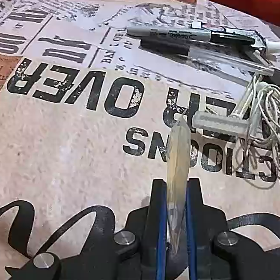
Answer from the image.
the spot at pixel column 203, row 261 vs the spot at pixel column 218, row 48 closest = the spot at pixel column 203, row 261
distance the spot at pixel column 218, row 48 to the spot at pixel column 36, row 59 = 0.183 meters
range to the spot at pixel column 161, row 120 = 0.198 meters
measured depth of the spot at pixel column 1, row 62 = 0.222 meters
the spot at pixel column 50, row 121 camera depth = 0.190 meters
